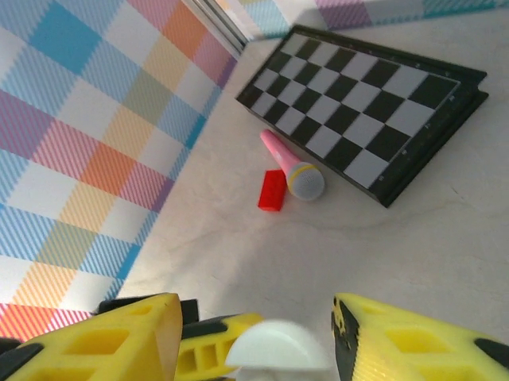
The correct sideways move for the gripper to avoid the small red block at (272, 190) is to the left.
To line up with the pink toy microphone, the gripper should sidestep right.
